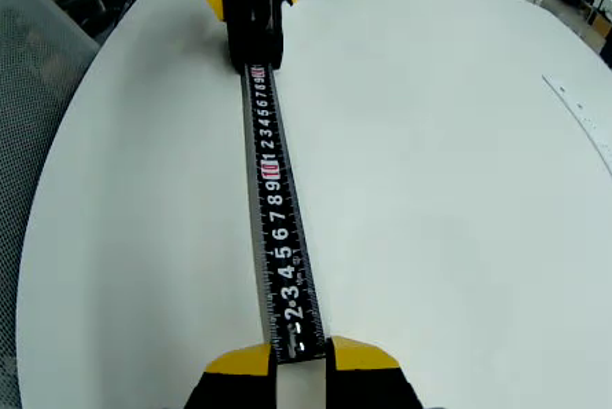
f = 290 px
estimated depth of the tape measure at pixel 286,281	0.132 metres
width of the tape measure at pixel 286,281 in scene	0.025 metres
